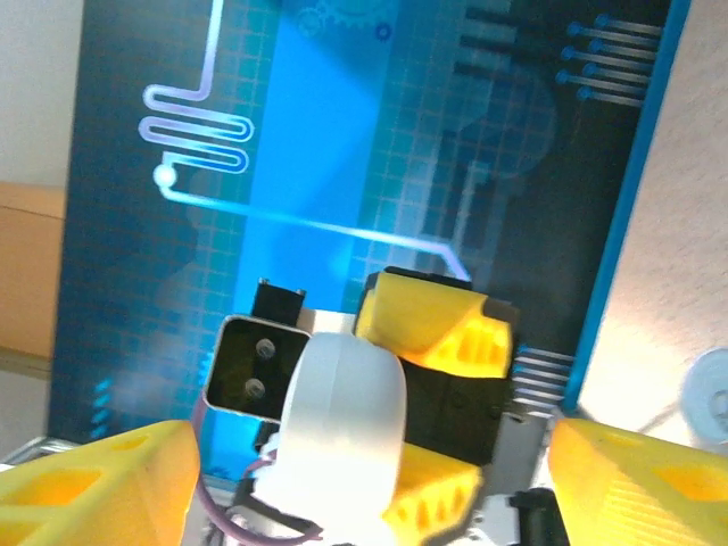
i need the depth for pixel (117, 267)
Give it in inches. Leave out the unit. 32.1
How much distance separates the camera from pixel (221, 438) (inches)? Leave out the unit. 33.4
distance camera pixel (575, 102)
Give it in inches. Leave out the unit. 28.1
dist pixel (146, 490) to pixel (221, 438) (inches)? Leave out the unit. 33.6
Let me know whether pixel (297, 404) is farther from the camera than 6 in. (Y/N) N
